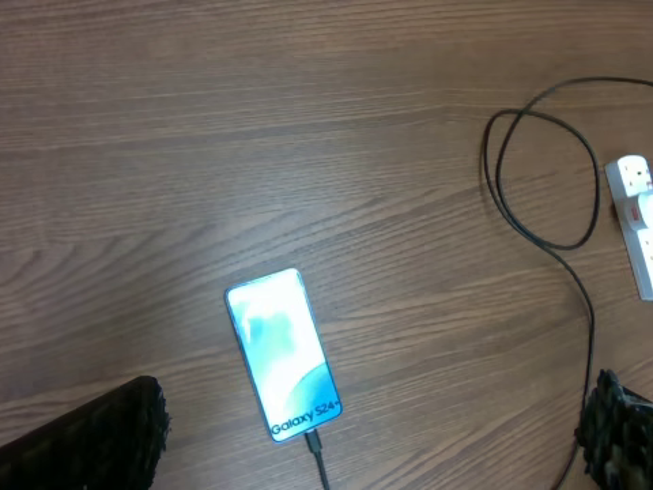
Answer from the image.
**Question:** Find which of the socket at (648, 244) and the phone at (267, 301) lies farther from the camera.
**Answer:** socket

